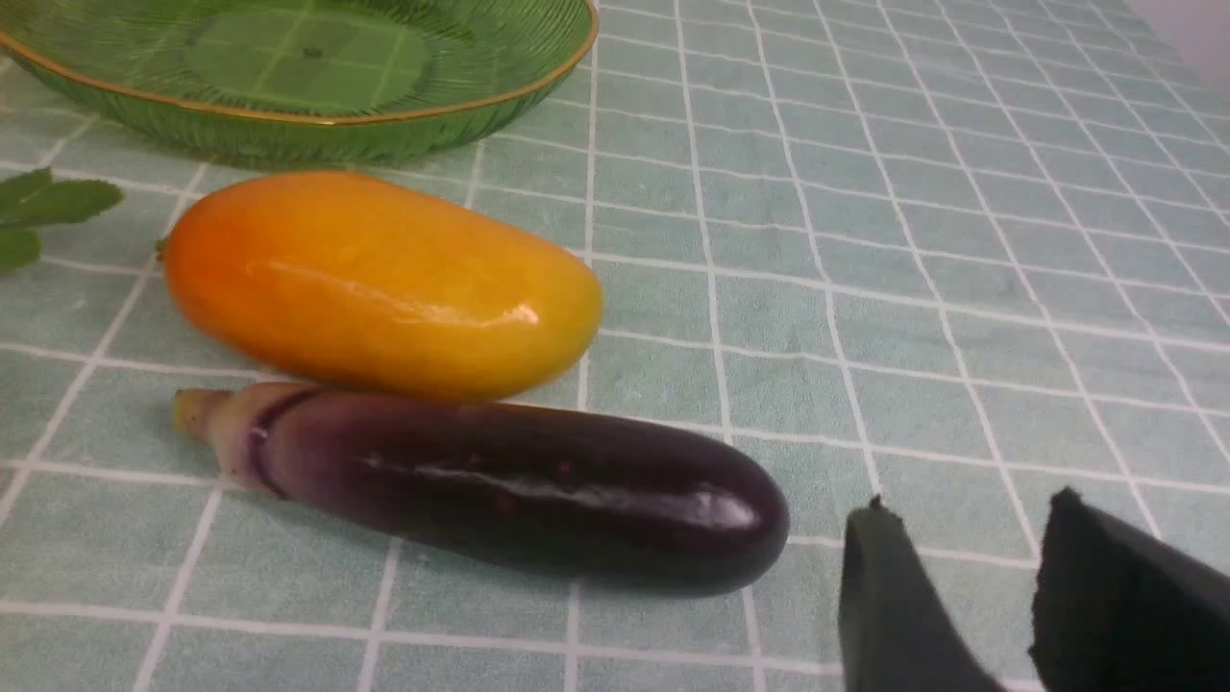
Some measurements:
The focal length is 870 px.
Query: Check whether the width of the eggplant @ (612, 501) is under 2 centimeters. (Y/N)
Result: N
